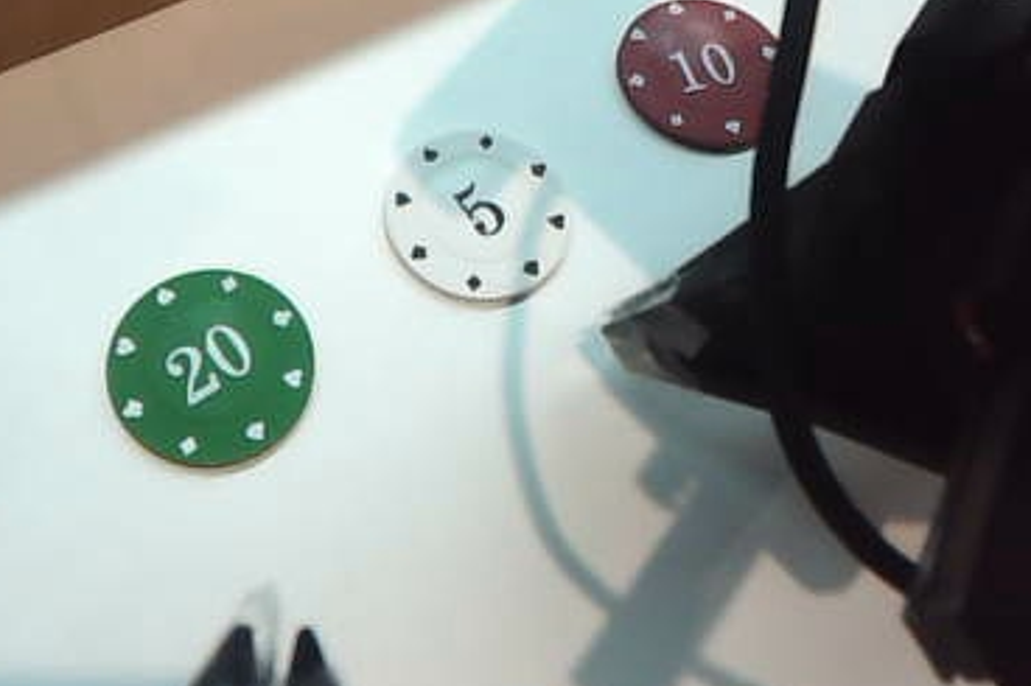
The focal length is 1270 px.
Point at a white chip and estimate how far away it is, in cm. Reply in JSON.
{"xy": [474, 203], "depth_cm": 26.1}
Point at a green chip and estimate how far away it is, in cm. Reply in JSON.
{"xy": [214, 357], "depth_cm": 23.8}
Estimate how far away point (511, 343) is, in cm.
24.7
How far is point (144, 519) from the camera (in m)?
0.224
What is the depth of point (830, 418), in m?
0.198
